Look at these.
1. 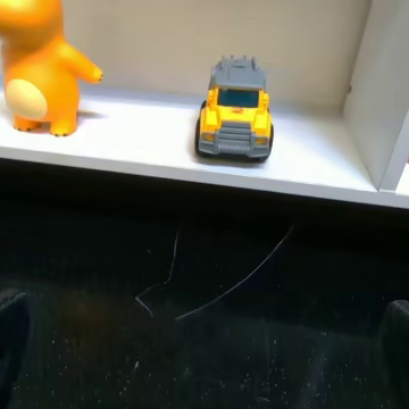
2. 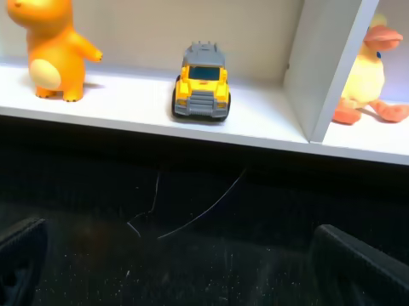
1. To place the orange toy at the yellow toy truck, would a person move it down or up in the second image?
down
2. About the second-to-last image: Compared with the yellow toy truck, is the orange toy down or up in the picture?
up
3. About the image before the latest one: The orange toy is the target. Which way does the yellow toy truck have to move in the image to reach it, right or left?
left
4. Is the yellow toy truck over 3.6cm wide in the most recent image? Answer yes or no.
yes
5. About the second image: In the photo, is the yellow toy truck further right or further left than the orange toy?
right
